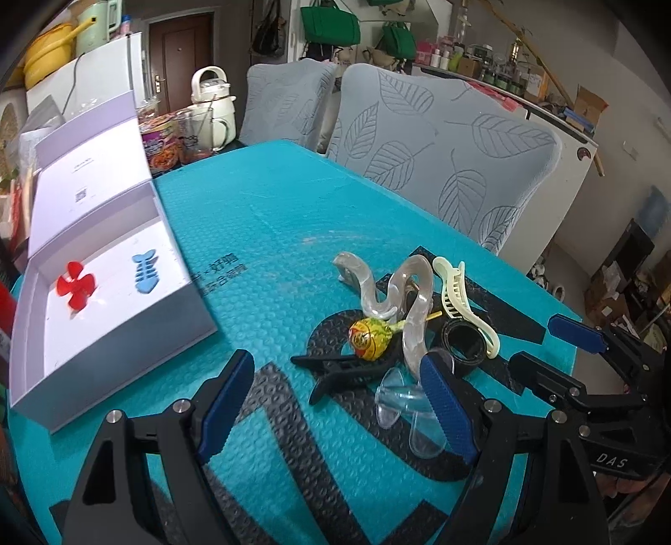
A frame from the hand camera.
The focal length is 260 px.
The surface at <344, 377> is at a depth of 15.7 cm.
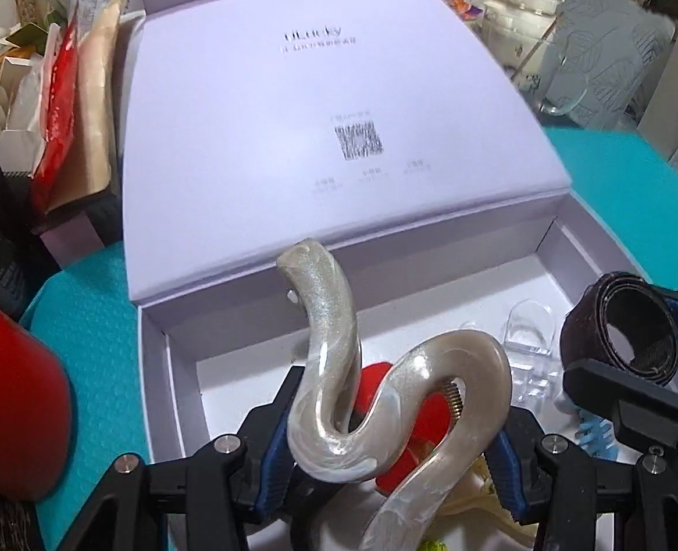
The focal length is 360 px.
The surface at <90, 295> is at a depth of 18.7 cm.
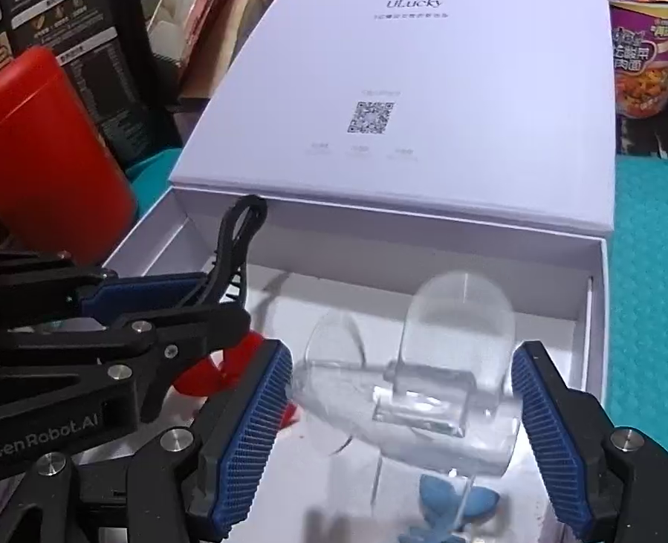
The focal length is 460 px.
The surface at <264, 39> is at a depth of 26.1 cm.
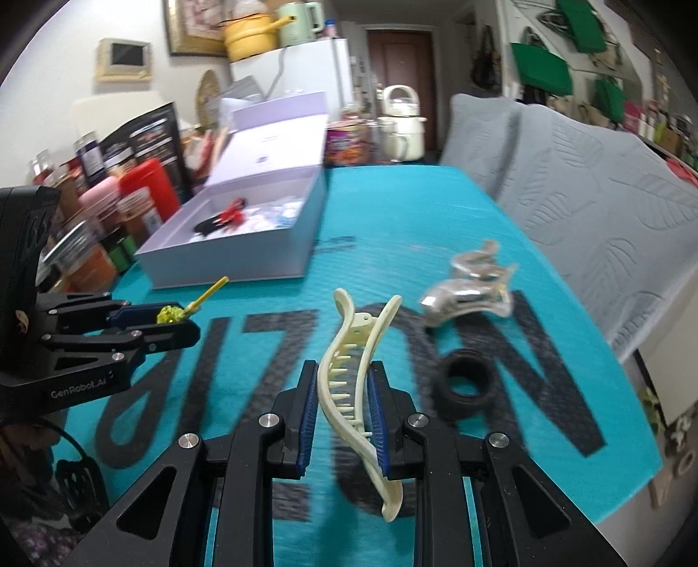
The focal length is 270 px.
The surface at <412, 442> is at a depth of 7.0 cm.
